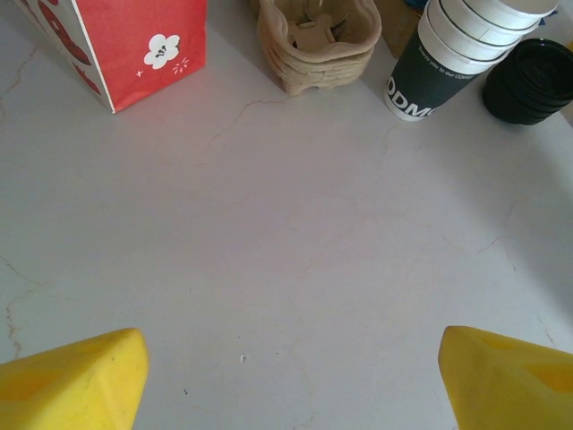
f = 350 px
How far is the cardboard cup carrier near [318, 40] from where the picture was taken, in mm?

Its depth is about 362 mm.

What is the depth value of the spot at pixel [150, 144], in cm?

The depth is 33.1 cm.

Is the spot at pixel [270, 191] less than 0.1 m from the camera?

No

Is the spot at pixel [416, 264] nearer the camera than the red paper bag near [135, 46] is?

No

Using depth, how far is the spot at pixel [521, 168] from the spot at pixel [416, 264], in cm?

Approximately 20.4 cm.

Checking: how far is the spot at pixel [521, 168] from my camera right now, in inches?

16.7 in or so.

